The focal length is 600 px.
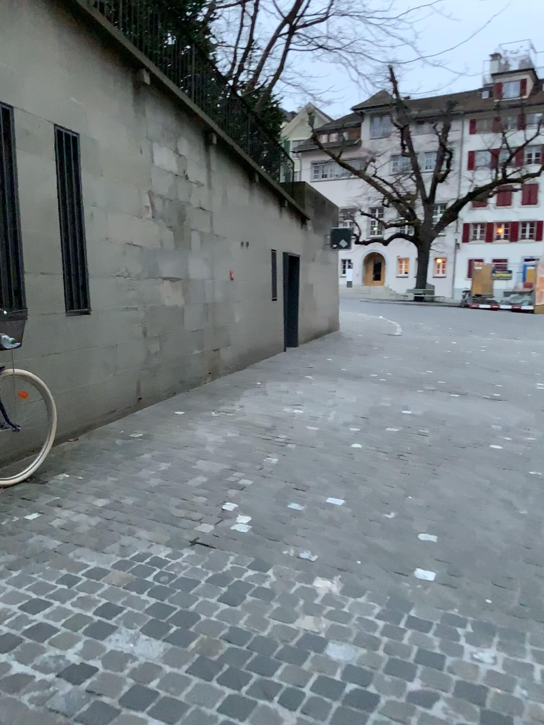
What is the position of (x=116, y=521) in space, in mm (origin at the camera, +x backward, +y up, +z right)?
(-3145, -874, -811)

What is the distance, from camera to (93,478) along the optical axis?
148 inches

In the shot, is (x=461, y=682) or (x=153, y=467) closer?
(x=461, y=682)

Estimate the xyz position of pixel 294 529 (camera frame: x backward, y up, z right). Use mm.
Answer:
(-3172, -927, 126)

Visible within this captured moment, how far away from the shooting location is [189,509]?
3.35m

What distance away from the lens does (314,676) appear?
2.00 meters

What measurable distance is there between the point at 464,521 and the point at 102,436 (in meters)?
2.75

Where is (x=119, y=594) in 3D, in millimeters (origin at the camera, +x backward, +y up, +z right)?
(-2428, -973, -615)

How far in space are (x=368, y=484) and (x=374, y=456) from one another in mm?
658

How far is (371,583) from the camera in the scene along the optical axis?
2.66 metres

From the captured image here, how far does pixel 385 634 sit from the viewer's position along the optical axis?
2.27 meters

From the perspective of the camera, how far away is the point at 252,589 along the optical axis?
2545 mm

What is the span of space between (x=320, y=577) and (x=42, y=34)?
4283 millimetres

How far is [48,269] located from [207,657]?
10.6 ft

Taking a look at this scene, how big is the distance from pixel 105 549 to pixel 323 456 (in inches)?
81.6

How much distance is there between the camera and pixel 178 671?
6.51ft

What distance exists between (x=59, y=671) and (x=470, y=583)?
1.76m

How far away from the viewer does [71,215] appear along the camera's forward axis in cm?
475

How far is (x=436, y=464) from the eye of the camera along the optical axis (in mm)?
4438
